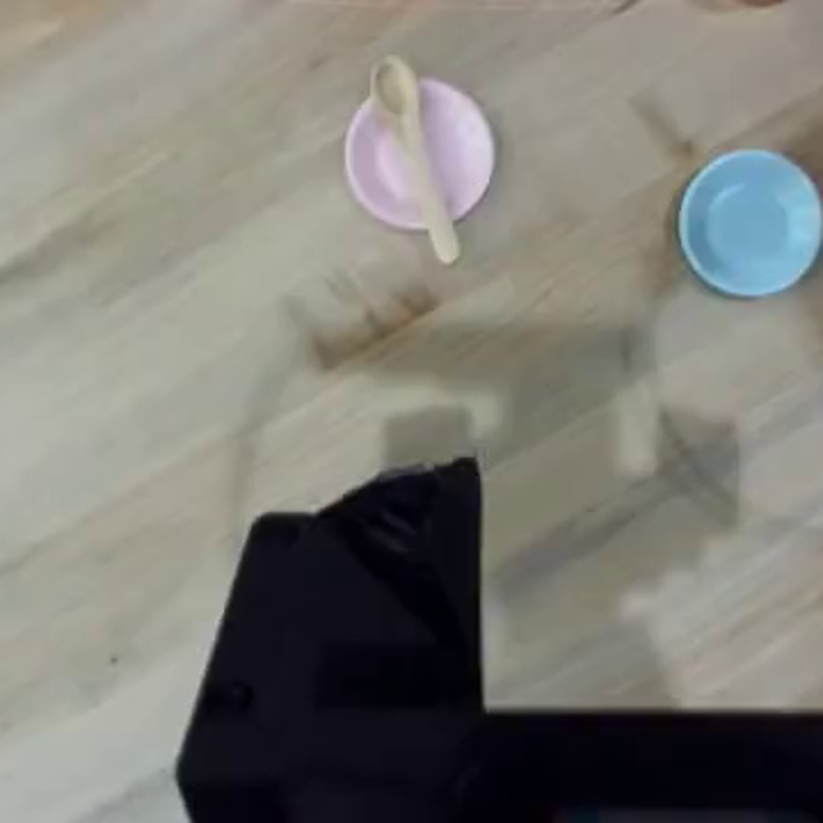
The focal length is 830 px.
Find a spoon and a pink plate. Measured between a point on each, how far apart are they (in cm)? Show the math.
Spoon: pixel (394, 78), depth ~ 43.7 cm
Pink plate: pixel (456, 126), depth ~ 44.8 cm
Difference across the image ~ 3.9 cm
Depth difference = 44.8 - 43.7 = 1.1 cm
Straight-line distance = sqrt(difference across the image**2 + depth difference**2) = sqrt(3.9**2 + 1.1**2) = 4.1 cm
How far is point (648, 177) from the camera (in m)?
0.461
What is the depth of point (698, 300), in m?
0.464
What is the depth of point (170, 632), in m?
0.454
